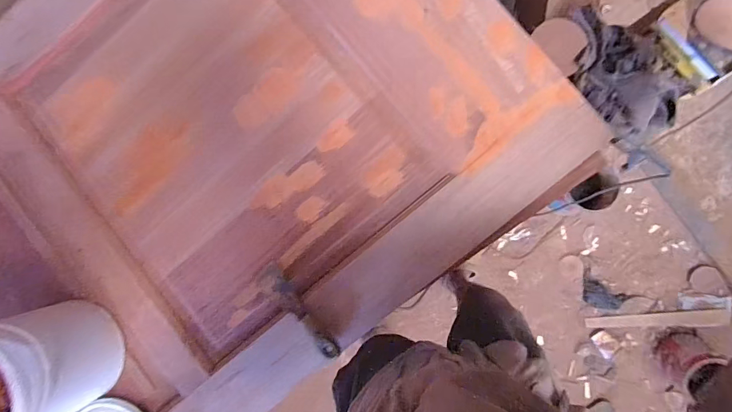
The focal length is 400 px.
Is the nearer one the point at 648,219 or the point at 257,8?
the point at 257,8

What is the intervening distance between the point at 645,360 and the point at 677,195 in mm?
612

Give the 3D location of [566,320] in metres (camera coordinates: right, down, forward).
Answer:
(0.758, 0.431, 1.507)

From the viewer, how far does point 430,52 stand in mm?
613

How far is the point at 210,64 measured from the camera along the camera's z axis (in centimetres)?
65.9

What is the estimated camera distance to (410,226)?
623 millimetres

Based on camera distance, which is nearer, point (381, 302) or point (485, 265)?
point (381, 302)

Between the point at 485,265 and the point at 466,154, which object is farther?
the point at 485,265

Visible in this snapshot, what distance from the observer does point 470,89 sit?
606 millimetres

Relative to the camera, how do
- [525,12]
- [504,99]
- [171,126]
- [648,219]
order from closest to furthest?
1. [504,99]
2. [171,126]
3. [525,12]
4. [648,219]

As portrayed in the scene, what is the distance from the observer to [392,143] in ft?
2.062

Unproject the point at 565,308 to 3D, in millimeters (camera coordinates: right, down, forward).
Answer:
(752, 387, 1503)

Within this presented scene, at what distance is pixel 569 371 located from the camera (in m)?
1.506

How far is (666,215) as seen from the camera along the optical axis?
1.446m

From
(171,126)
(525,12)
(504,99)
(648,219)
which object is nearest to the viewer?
(504,99)

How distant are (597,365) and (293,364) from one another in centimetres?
132.9

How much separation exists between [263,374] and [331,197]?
1.000 feet

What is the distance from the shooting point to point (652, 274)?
1455 millimetres

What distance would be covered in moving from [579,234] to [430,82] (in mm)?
1130

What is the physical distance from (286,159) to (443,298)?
1.096m

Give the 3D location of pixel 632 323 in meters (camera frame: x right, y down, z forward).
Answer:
(0.979, 0.429, 1.463)

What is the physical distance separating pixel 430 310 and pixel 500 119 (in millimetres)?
1071

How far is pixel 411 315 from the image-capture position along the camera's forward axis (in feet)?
5.026
